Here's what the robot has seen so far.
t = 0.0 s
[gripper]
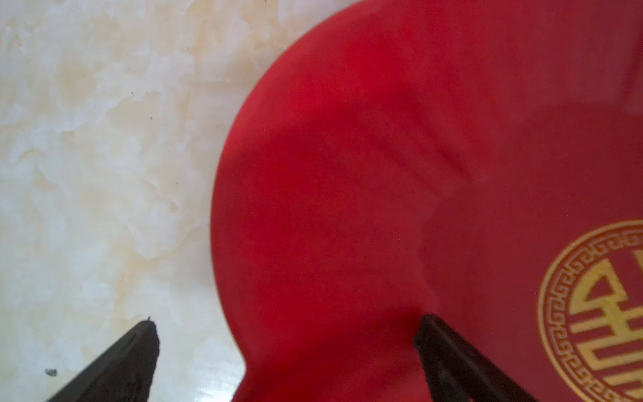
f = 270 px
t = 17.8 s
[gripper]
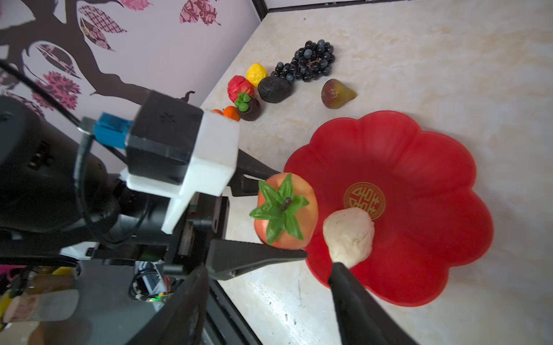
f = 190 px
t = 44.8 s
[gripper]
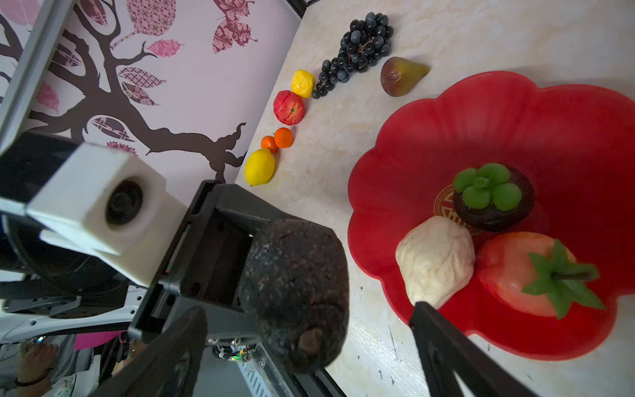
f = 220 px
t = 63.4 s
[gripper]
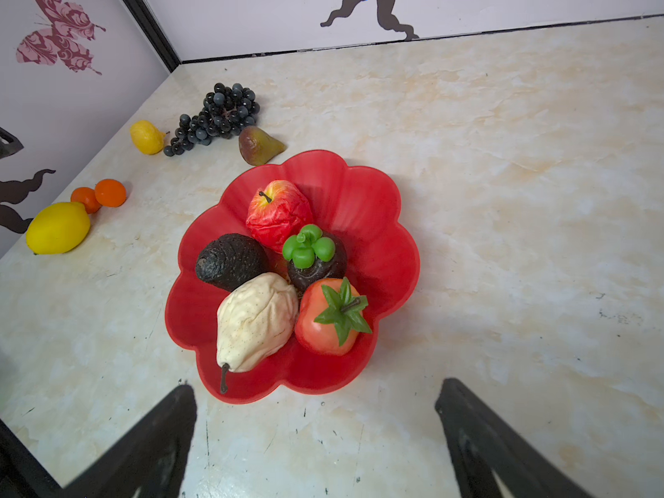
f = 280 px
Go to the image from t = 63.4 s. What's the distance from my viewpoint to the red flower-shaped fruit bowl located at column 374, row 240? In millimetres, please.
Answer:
Approx. 288 mm
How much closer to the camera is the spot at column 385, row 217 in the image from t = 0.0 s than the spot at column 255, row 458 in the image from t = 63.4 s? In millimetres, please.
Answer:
137 mm
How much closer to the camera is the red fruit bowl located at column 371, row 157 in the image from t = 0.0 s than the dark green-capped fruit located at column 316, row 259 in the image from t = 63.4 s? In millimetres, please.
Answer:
154 mm
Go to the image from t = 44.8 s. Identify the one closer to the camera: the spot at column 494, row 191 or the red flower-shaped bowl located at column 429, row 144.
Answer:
The spot at column 494, row 191
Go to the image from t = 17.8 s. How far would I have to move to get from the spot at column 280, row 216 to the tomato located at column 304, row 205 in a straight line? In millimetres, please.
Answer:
Approx. 19 mm
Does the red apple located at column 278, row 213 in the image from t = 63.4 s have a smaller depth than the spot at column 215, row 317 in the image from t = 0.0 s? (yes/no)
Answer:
No
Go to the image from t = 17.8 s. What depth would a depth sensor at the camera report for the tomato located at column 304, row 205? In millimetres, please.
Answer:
Approx. 140 mm
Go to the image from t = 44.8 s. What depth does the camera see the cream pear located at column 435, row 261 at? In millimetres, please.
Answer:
Approx. 205 mm
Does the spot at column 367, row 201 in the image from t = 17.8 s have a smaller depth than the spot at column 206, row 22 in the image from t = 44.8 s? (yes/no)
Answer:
Yes
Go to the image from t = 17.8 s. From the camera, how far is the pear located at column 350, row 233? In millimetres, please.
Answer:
Approx. 245 mm
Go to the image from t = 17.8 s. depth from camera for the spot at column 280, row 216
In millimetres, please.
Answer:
Approx. 138 mm
